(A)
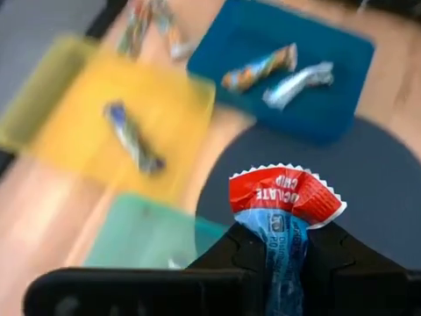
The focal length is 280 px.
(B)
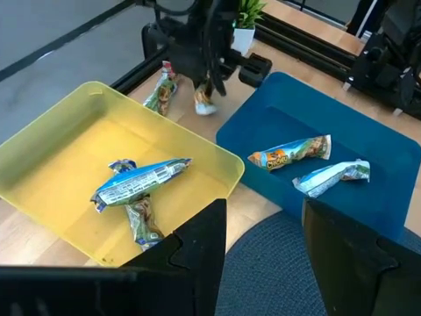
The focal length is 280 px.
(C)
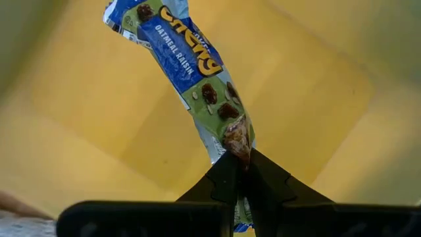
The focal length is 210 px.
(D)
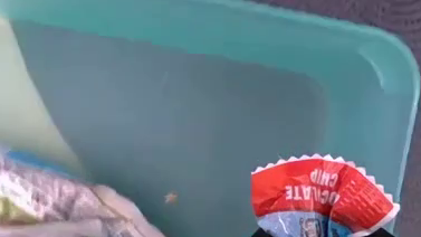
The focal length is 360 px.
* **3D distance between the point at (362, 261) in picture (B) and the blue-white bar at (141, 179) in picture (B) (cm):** 32.8
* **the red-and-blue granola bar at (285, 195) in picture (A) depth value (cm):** 7.9
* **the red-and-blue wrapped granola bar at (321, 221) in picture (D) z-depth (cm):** 7.6
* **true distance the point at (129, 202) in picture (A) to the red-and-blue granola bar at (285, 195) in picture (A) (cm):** 37.9
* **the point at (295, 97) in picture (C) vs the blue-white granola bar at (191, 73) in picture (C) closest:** blue-white granola bar at (191, 73) in picture (C)
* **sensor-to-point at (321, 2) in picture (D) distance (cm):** 18.7
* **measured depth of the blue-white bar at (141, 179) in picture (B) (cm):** 36.5
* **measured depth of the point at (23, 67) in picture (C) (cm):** 15.2
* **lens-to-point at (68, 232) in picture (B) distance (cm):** 35.6
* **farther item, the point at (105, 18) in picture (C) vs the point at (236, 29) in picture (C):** point at (236, 29) in picture (C)
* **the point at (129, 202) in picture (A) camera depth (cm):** 42.8
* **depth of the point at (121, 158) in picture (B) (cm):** 41.9
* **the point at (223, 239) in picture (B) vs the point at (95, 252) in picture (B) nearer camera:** point at (223, 239) in picture (B)
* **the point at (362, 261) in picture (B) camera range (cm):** 6.0
